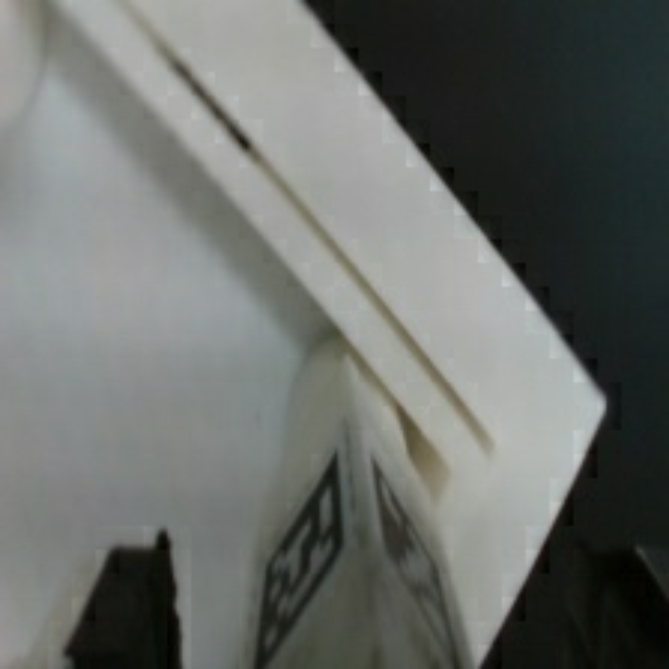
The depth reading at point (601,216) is 0.14 m.
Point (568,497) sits 0.15 m from the camera.
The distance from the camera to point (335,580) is 0.07 m.
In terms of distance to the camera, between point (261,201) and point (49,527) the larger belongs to point (49,527).
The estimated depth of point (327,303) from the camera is 0.11 m.
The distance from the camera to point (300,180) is 0.11 m.
